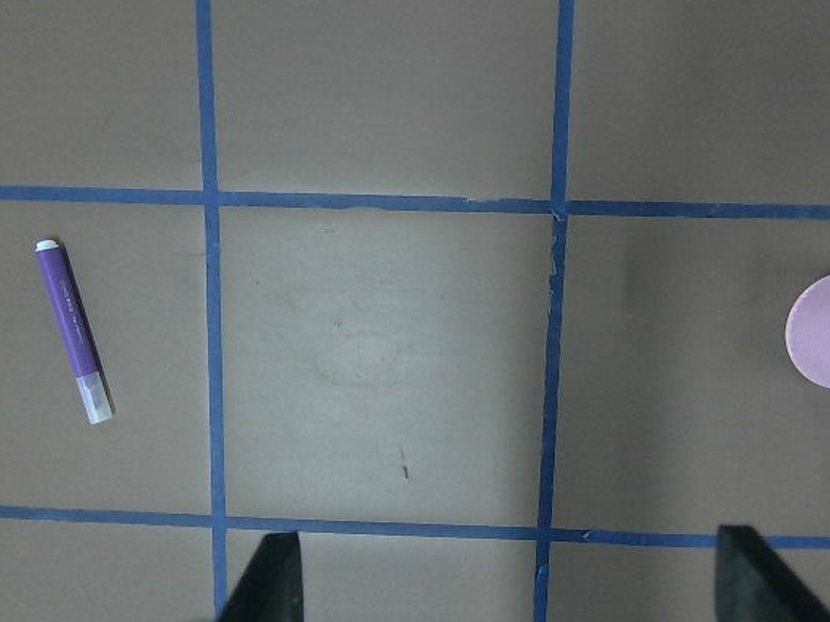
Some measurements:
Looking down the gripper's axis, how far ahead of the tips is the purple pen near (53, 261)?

Close to 318 millimeters.

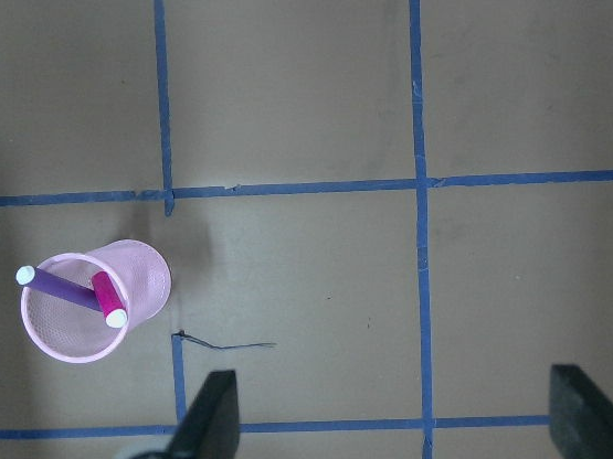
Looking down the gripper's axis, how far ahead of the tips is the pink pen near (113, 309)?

Close to 230 millimeters.

